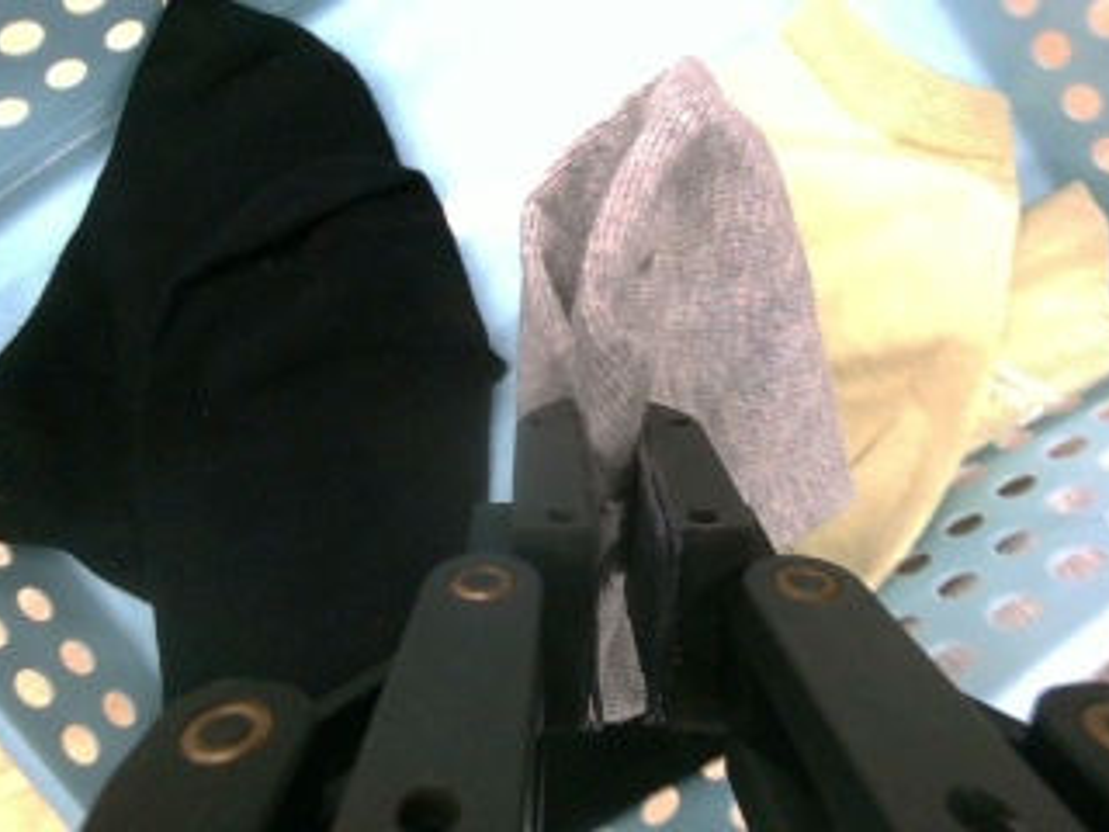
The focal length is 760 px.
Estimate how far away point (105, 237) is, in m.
0.173
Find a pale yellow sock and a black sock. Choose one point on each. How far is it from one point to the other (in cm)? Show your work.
Pale yellow sock: at (940, 261), depth ≈ 18.2 cm
Black sock: at (244, 379), depth ≈ 17.4 cm
Gap across the image ≈ 16.8 cm
Depth gap = 18.2 - 17.4 = 0.8 cm
Straight-line distance = √(gap across the image² + depth gap²) = √(16.8² + 0.8²) = 16.8 cm
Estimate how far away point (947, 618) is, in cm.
14.4
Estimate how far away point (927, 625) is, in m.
0.146
